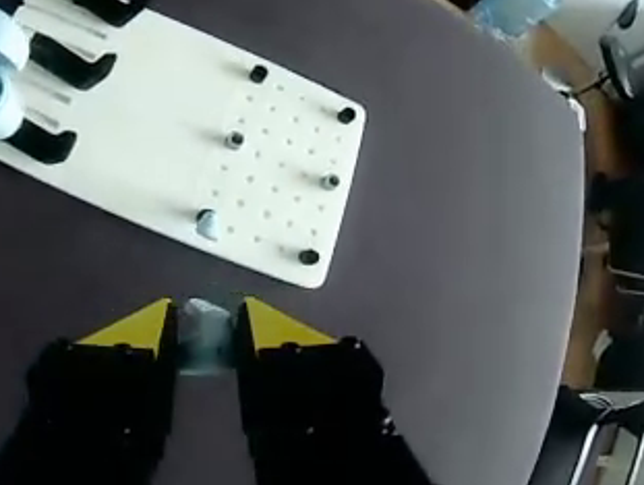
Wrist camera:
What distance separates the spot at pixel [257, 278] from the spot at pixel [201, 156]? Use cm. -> Roughly 9.7 cm.
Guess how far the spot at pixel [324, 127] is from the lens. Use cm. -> Roughly 34.4 cm.
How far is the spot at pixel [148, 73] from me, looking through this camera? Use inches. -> Roughly 11.1 in.
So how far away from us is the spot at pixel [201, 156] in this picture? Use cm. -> Roughly 29.6 cm.
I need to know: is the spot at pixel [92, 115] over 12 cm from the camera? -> Yes.
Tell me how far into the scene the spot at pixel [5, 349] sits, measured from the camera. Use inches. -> Roughly 9.0 in.
